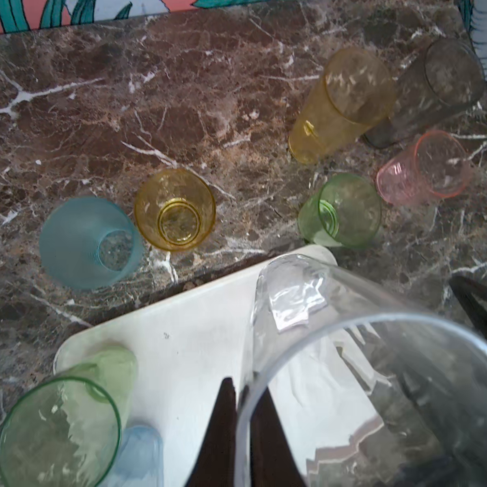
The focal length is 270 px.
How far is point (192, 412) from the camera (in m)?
0.349
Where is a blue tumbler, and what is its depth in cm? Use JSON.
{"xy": [138, 455], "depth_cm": 33.0}
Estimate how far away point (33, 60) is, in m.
0.367
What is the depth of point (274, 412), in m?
0.076
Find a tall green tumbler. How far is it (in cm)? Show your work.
Location: (62, 422)
Endpoints: (11, 410), (124, 423)
Size in the image = √((124 − 11)² + (423 − 410)²) = 114 px
Physical size ≈ 8.1 cm
Distance from the camera = focal length × physical size ÷ size in the image = 270 × 8.1 ÷ 114 = 19.2 cm
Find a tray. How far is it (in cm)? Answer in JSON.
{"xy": [190, 337], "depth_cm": 35.9}
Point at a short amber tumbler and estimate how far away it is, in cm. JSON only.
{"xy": [174, 211], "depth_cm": 37.8}
